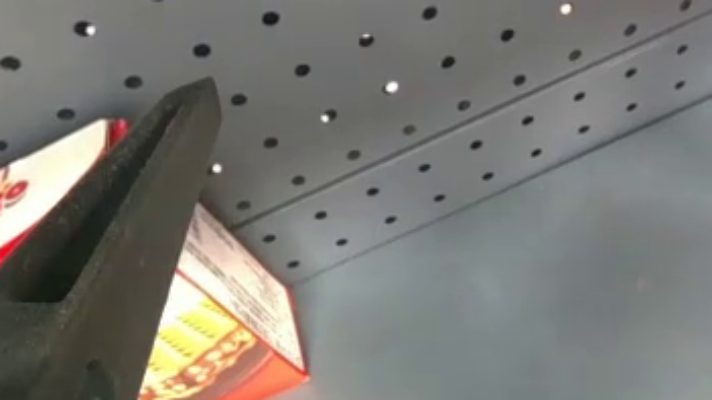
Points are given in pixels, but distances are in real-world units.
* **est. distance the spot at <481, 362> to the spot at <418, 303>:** 4.0 centimetres
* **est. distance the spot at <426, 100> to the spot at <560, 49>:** 5.8 centimetres
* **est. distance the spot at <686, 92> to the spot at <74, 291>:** 28.9 centimetres
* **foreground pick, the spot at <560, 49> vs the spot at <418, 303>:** the spot at <560, 49>
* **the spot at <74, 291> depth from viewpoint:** 8.5 centimetres
